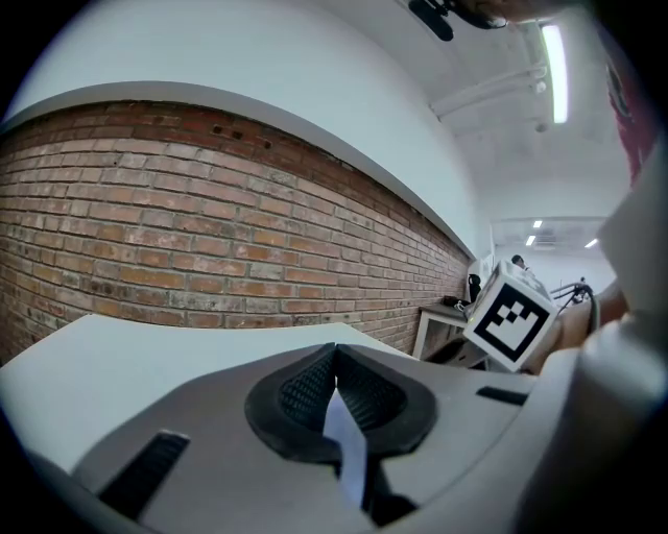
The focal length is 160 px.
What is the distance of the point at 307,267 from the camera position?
607 millimetres

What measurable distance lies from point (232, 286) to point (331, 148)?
25.14 inches

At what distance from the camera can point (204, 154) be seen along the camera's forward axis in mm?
371

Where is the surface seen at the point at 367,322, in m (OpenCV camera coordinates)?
(0.187, 0.302, 0.818)

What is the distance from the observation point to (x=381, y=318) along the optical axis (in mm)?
884

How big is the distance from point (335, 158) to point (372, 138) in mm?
194

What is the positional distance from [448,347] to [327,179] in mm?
700

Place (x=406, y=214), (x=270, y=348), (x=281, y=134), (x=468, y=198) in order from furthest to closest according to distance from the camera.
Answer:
1. (x=468, y=198)
2. (x=406, y=214)
3. (x=281, y=134)
4. (x=270, y=348)

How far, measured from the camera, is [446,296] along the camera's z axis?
1.463 m

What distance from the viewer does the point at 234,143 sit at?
419mm

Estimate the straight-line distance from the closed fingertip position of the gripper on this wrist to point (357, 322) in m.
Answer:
0.713

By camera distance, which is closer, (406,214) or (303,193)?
(303,193)

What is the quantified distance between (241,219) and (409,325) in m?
1.244

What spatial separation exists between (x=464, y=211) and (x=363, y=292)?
1797mm

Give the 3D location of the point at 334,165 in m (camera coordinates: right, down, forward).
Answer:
(0.005, -0.468, 0.651)

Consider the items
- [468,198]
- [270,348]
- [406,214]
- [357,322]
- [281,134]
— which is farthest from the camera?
[468,198]

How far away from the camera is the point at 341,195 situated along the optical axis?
0.684m

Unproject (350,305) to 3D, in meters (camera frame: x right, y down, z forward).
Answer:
(0.080, 0.182, 0.739)

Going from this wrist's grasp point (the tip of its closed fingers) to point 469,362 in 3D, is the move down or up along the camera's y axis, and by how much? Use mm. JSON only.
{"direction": "down", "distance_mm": 50}

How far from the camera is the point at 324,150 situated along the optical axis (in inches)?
24.29

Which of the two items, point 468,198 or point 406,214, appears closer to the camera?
point 406,214

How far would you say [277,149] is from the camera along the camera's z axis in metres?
0.506

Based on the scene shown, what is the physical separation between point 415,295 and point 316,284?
0.856 meters

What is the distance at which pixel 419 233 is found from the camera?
3.583 ft

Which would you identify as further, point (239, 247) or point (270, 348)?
point (239, 247)

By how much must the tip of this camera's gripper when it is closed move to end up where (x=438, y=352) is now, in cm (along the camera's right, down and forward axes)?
(14.9, 7.3, 8.3)

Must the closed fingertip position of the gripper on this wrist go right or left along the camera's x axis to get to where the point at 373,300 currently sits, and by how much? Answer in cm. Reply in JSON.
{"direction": "right", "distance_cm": 20.7}
